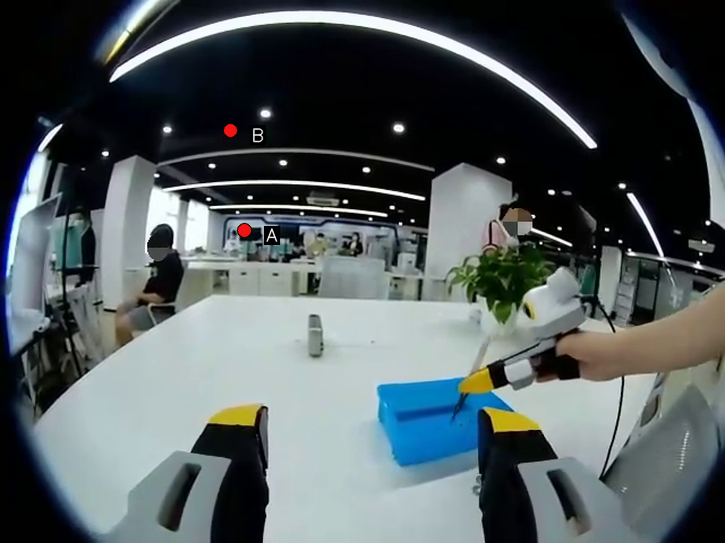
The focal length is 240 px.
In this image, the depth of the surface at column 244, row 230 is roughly 4.64 m.
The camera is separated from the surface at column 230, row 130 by 2.22 m.
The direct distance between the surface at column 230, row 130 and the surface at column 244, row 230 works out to 2.73 m.
